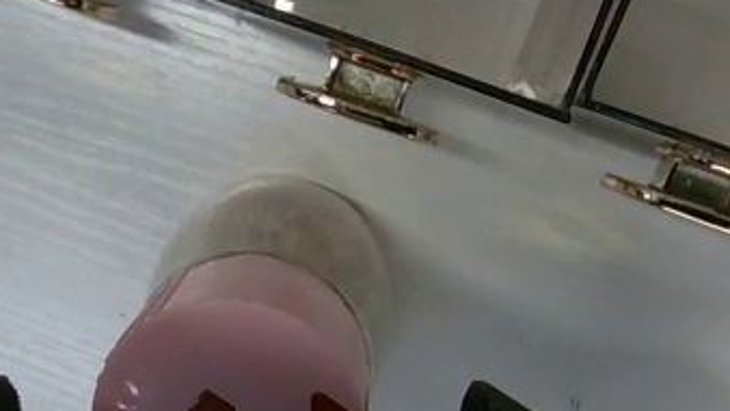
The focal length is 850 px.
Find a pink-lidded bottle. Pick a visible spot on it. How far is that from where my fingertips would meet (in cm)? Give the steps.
Where the fingertips would meet: at (236, 399), depth ≈ 14.9 cm
Pink-lidded bottle: at (234, 392), depth ≈ 13.7 cm
Forward = object depth − fingertip depth = 13.7 − 14.9 = -1.2 cm
Right of the fingertips ≈ 0.0 cm
Down from the fingertips ≈ -0.3 cm
Distance = √(forward² + right² + down²) = √((-1.2)² + 0.0² + (-0.3)²) = 1.2 cm
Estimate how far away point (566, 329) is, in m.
0.236
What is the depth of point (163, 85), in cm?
23.2
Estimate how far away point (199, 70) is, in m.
0.230
